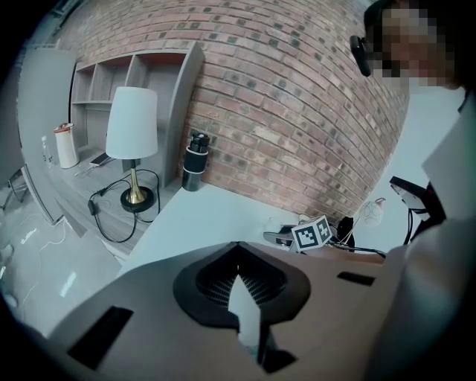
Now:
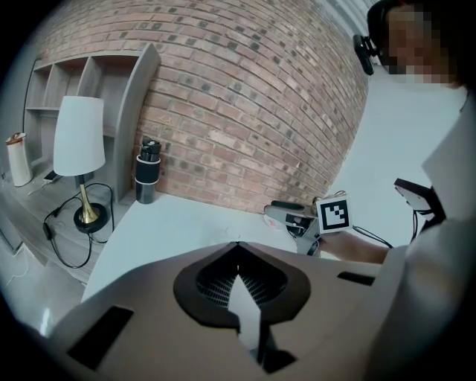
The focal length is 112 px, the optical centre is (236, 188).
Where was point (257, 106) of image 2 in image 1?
[302, 103]
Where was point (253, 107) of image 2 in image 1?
[298, 104]
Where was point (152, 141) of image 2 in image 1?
[201, 134]
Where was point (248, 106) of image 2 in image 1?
[293, 102]
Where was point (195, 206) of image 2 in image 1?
[235, 198]
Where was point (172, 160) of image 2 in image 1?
[218, 153]
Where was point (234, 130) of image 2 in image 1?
[279, 127]
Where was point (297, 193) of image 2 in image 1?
[336, 196]
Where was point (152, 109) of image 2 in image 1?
[200, 104]
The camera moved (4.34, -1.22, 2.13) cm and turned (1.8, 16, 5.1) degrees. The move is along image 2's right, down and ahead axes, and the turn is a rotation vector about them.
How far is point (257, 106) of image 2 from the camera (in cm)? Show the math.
Same point in image 1: (302, 103)
Lens distortion: too large to triangulate
Depth by eye ≈ 43.7 cm
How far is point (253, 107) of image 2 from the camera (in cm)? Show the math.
Same point in image 1: (298, 104)
Lens distortion: too large to triangulate
Depth by eye ≈ 43.6 cm
